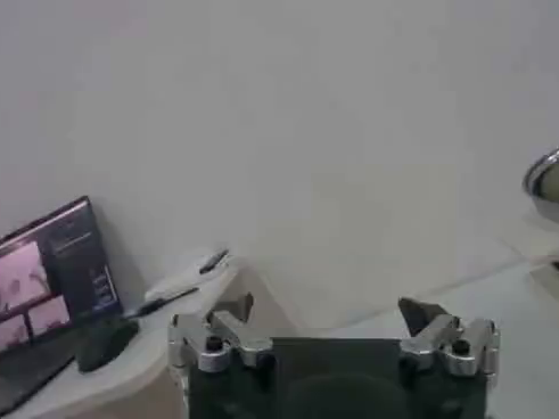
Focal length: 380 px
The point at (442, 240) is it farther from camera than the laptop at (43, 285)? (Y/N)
N

